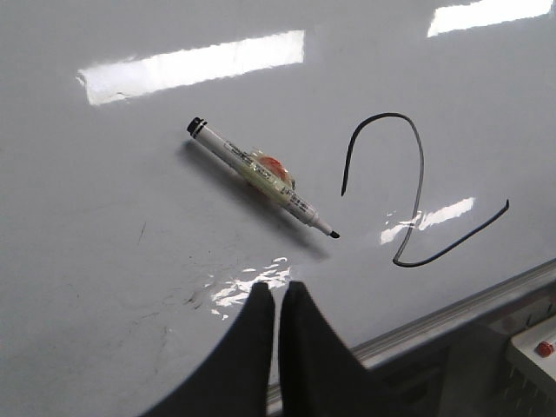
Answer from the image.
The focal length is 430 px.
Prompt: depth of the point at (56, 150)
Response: 28.5cm

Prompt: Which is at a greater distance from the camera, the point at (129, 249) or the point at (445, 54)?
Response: the point at (445, 54)

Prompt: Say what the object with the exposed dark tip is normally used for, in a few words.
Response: Writing or drawing.

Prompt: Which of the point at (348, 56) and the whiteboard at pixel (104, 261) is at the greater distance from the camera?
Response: the point at (348, 56)

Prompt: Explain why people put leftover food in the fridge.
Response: The cold slows the growth of germs, so the food stays safe to eat for longer.

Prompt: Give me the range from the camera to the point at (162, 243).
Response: 29.5cm

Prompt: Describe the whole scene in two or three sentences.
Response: A pale, glossy surface fills most of the view, with bright patches of light reflecting off it. A marker with a dark tip lies across a small orange and yellowish object, and a curved dark line runs down the surface to the right. A dark gripper pokes in from the bottom edge, and a metallic strip borders the surface at the lower right.

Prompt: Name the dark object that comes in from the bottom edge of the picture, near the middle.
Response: It is the gripper of the robot or hand-held tool carrying the camera.

